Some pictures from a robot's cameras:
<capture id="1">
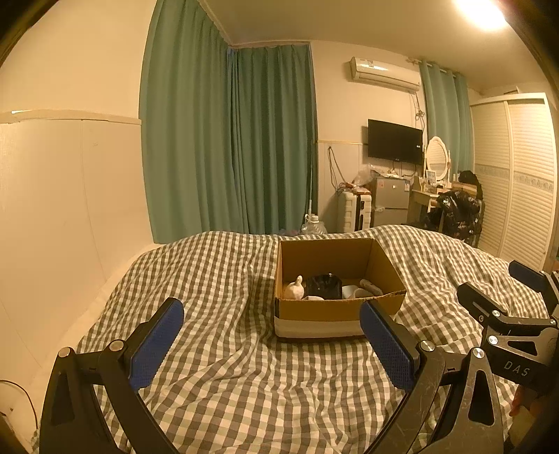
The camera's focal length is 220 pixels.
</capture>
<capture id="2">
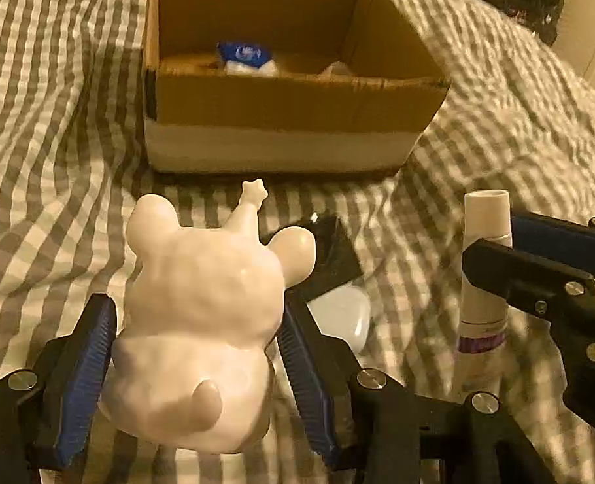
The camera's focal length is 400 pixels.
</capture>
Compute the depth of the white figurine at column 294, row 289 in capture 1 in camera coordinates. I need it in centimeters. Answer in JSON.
{"value_cm": 38.7}
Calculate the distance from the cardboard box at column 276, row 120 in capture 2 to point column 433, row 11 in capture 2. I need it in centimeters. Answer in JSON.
{"value_cm": 35.0}
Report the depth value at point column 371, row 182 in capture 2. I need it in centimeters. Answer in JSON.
{"value_cm": 33.6}
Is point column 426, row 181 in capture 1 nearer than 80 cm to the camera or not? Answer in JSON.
{"value": false}
